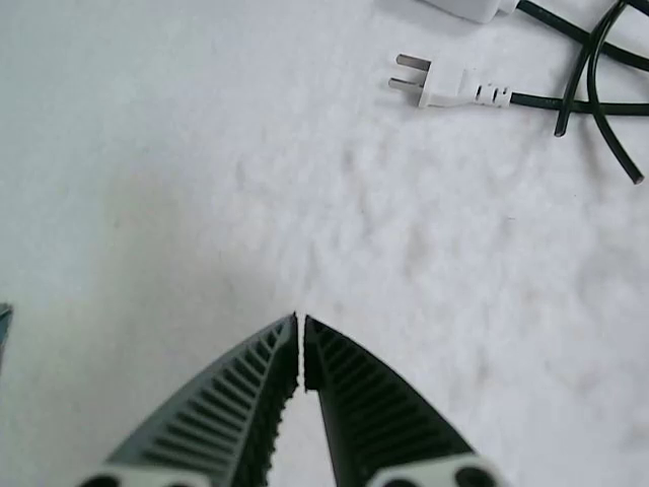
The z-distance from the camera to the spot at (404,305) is 182 millimetres.
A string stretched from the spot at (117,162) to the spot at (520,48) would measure 197 millimetres.
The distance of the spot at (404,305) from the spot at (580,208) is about 80 millimetres.
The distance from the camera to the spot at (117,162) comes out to 226 millimetres.
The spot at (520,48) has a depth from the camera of 207 millimetres.
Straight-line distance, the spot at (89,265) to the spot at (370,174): 135 millimetres.
